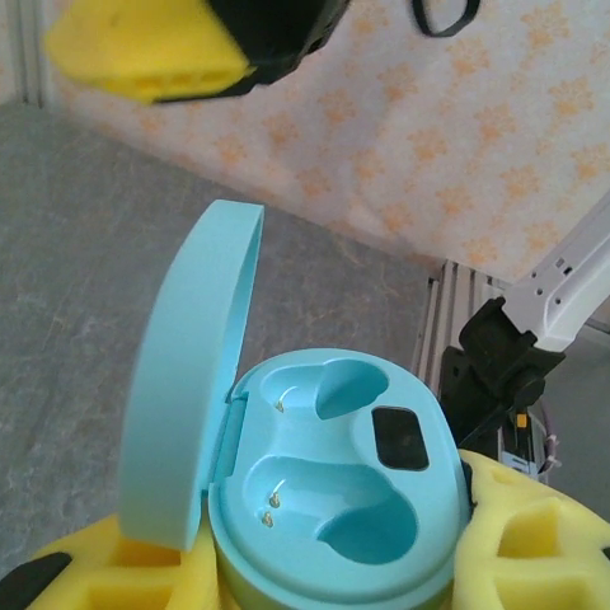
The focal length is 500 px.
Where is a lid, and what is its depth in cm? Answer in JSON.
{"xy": [183, 380], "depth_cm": 5.6}
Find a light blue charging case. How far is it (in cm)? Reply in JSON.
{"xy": [322, 464], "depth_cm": 7.7}
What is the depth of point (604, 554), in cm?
6.0
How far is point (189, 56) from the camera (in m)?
0.173
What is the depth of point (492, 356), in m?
0.467
